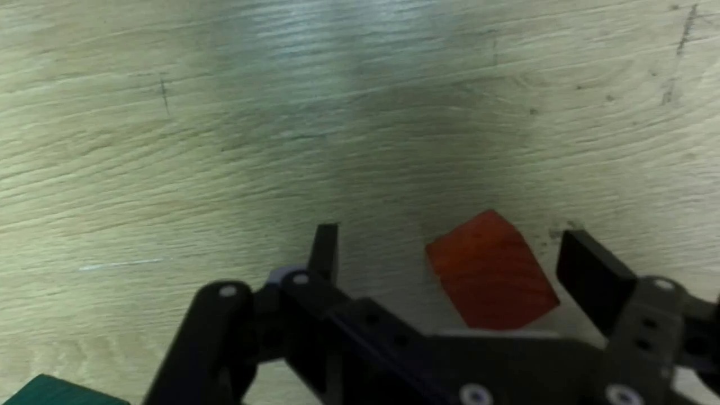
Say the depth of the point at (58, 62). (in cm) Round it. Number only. 19
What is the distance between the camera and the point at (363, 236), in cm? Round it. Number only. 20
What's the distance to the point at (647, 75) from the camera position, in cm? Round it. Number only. 19
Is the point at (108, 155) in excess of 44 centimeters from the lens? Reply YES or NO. NO
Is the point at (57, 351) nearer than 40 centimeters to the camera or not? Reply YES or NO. YES
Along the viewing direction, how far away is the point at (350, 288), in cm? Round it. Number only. 21
